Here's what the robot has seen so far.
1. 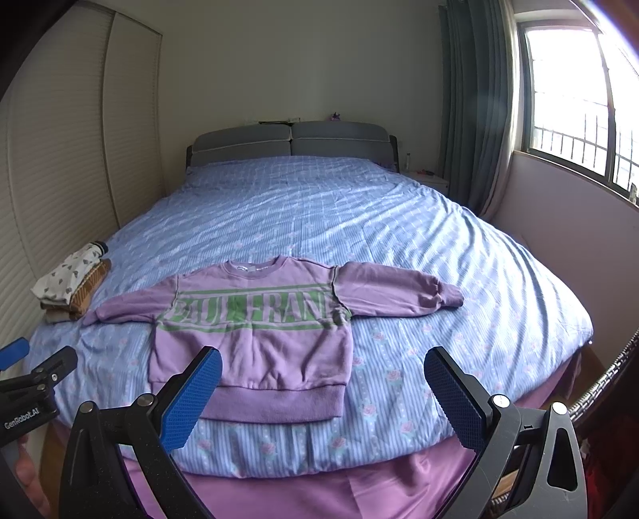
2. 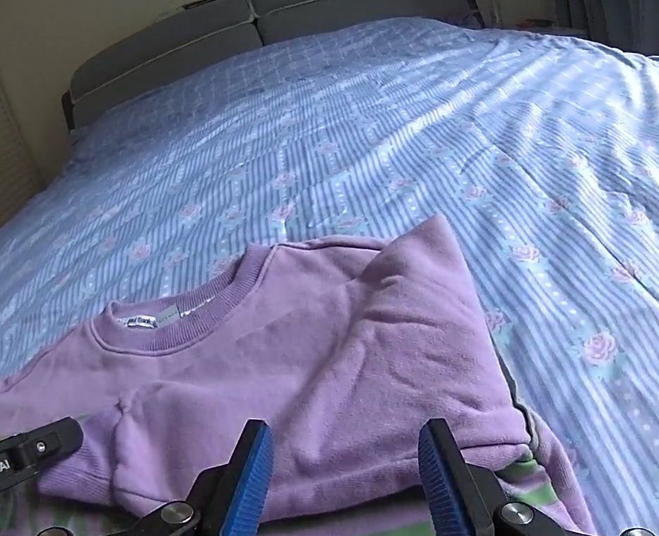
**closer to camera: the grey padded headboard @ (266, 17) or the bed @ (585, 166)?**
The bed.

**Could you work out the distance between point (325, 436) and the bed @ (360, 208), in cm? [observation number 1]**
Roughly 82 cm.

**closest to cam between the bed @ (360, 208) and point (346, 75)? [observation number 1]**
The bed @ (360, 208).

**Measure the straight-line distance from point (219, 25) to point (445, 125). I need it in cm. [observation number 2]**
Roughly 158 cm.

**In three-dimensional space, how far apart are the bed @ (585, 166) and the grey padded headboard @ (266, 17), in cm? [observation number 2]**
Roughly 170 cm.

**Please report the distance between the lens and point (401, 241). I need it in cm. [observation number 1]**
Roughly 70 cm.

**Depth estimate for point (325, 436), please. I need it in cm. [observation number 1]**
Roughly 30 cm.

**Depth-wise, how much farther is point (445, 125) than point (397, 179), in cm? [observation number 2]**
Roughly 8 cm.

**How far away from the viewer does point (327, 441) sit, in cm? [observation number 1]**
Roughly 29 cm.

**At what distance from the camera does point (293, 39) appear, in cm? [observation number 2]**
Roughly 151 cm.

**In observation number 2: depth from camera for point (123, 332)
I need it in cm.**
Roughly 30 cm.

